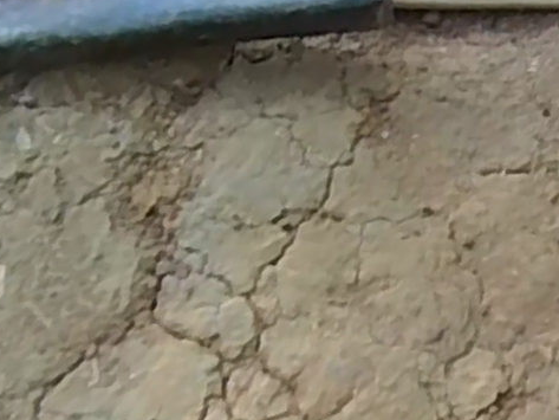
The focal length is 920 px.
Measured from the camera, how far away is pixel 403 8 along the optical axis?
1.679ft

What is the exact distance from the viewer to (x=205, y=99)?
0.483 meters

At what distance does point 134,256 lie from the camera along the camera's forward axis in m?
0.443

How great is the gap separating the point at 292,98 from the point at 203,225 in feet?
0.282

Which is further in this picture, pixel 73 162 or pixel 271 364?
pixel 73 162

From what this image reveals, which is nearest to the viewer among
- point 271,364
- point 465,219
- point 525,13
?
point 271,364

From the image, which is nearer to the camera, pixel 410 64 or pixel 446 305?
pixel 446 305

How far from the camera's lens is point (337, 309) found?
430mm

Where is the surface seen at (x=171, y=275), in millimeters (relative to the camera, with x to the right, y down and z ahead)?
(-51, 31, 437)

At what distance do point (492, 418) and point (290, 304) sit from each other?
0.347ft

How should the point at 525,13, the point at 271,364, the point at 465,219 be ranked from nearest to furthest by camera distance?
the point at 271,364, the point at 465,219, the point at 525,13

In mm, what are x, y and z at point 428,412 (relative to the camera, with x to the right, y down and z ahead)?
(67, 91, 411)

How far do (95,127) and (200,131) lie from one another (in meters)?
0.053

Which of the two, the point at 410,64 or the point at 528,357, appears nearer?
the point at 528,357

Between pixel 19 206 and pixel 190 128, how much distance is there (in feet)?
0.305

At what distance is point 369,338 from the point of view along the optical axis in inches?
16.72

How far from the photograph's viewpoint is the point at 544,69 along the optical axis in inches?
19.53

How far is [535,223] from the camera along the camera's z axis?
45.8 centimetres

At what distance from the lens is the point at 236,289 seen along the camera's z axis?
1.421ft

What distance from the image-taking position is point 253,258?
17.35 inches

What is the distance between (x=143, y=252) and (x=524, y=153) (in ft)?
0.663

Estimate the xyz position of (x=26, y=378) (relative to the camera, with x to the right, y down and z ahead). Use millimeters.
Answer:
(-114, 76, 420)

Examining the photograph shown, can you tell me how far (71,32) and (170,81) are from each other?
2.23 inches
